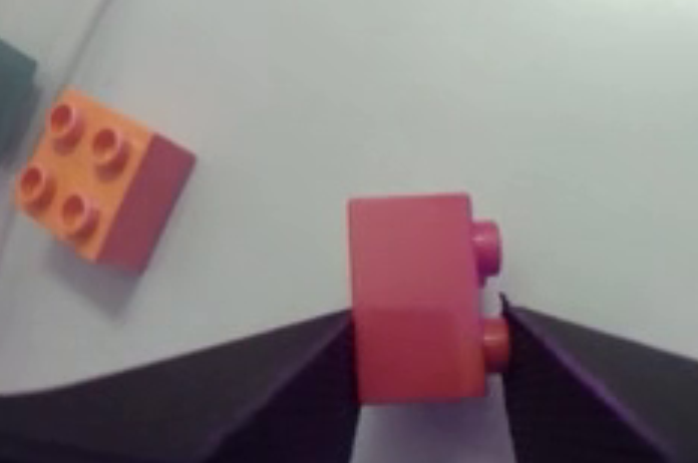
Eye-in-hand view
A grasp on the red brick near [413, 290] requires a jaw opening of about 0.8 in.
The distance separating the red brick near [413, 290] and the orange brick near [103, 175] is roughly 3.1 in.
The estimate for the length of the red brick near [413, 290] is 1.2 in.
